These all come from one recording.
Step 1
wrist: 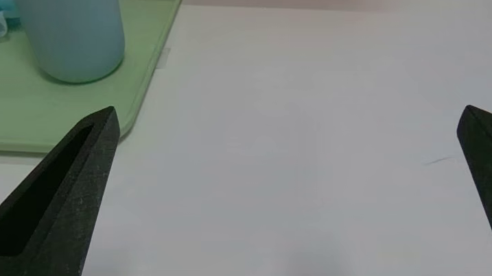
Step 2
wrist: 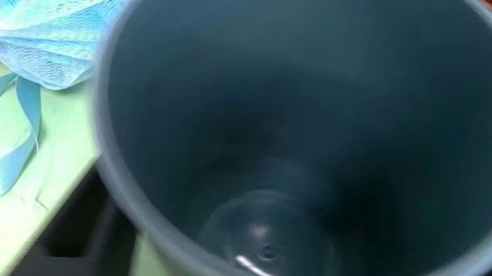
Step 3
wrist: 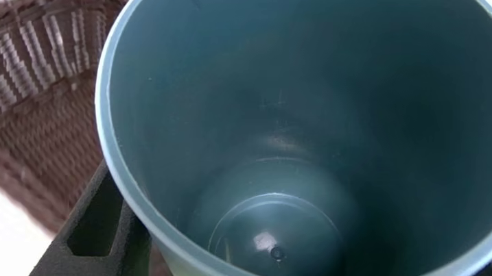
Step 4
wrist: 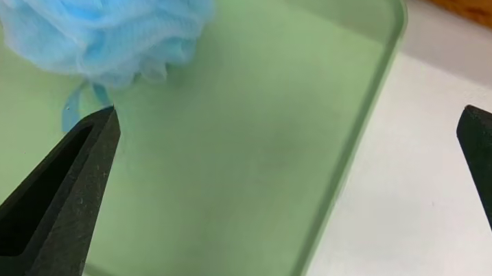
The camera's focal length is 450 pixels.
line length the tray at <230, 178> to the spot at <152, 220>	6 cm
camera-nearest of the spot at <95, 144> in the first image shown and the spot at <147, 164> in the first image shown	the spot at <95, 144> in the first image shown
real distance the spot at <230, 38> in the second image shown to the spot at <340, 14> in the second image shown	3 cm
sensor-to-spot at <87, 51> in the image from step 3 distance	46 cm
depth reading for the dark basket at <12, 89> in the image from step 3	41 cm
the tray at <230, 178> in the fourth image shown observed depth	29 cm
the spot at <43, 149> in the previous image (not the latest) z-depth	40 cm
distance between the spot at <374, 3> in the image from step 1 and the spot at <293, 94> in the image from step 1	18 cm
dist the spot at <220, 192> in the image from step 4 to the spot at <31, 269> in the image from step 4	22 cm
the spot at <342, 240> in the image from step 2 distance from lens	15 cm
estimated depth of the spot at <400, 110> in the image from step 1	32 cm
